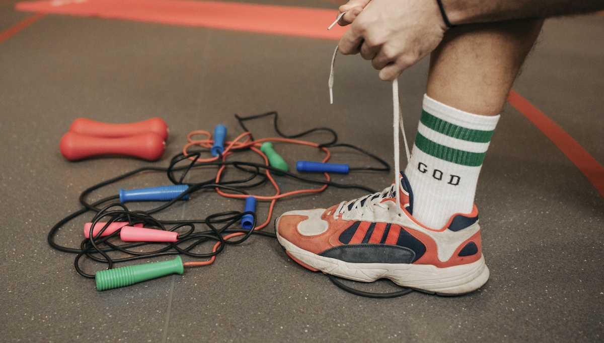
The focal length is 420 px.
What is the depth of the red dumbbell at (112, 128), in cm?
120.2
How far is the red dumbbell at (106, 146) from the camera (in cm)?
114.1
